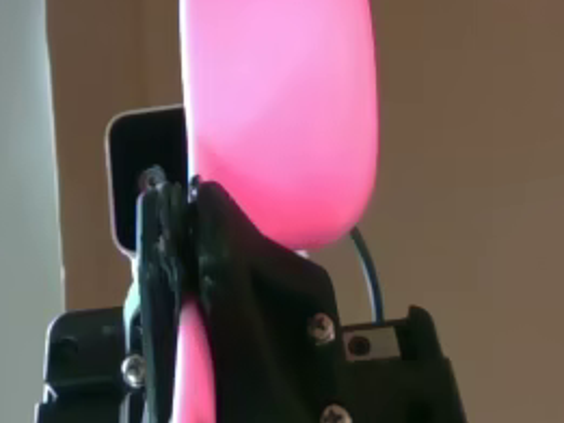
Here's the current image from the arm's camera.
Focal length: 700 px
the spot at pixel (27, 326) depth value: 2.121 m
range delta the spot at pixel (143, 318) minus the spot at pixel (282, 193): -0.031 m
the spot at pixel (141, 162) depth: 0.193 m
